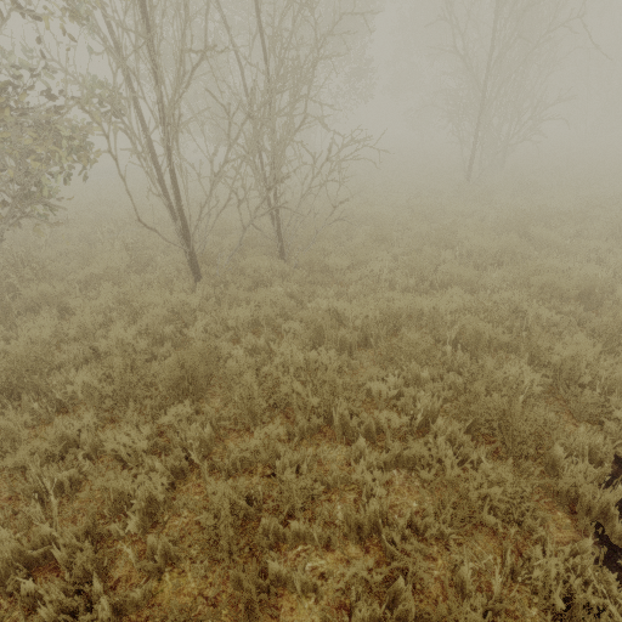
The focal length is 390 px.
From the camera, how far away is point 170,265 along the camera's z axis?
27.3 ft

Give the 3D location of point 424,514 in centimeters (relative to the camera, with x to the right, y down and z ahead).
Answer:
(94, 170, 312)

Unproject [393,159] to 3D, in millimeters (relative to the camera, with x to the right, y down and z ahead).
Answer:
(4770, -8703, 23477)

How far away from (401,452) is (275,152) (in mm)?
5210

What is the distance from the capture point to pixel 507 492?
2890mm

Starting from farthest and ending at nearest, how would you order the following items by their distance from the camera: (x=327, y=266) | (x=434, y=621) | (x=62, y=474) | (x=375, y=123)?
(x=375, y=123)
(x=327, y=266)
(x=62, y=474)
(x=434, y=621)

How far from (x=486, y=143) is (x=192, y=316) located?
17656 millimetres

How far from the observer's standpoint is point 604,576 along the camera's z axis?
8.11ft

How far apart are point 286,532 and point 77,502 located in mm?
1919

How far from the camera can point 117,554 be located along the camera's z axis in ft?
9.80

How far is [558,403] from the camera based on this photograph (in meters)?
4.34

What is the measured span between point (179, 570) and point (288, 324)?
3.50 m

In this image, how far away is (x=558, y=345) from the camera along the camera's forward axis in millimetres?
4529

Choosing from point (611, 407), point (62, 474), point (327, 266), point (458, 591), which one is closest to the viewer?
point (458, 591)

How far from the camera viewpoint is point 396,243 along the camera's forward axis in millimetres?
9502

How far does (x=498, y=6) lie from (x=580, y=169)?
9101mm

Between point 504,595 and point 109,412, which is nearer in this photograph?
point 504,595

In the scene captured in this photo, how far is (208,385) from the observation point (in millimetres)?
4987

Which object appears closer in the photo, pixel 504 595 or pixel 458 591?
pixel 504 595

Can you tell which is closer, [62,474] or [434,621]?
[434,621]

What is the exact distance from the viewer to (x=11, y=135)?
648 centimetres

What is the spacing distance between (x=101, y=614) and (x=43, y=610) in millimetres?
462

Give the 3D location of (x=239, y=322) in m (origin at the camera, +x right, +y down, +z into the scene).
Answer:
(-1.07, 0.20, 5.83)
